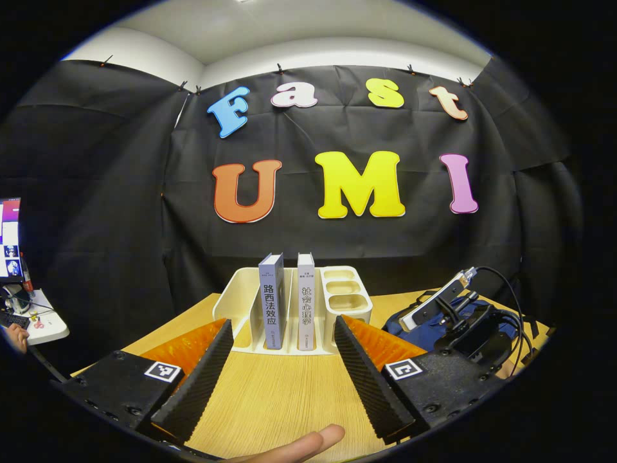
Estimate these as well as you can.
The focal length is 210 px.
<question>Give me the range from the camera to the spot at pixel column 207, row 260. [m] Digits only.</question>
<answer>0.759</answer>
<question>Does the camera see the cream bookshelf seen at column 241, row 303 from a shorter distance than the grey-blue book seen at column 271, row 301? Write 1 for yes and 0 for no.</question>
<answer>0</answer>
<question>Say which is nearer to the lens: the paler grey book seen at column 306, row 303 or the spot at pixel column 291, row 216.</question>
<answer>paler grey book seen at column 306, row 303</answer>
<question>How far apart are the spot at pixel column 154, row 310 and the cream bookshelf seen at column 241, row 303 in real space, point to point (m)? Digits only.</question>
<answer>0.534</answer>
<question>Which is nearer to us in this shot, the spot at pixel column 154, row 310 or the spot at pixel column 183, row 303?</question>
<answer>spot at pixel column 154, row 310</answer>
<question>distance camera the spot at pixel column 213, row 216
[m] Digits only.</question>
<answer>0.752</answer>
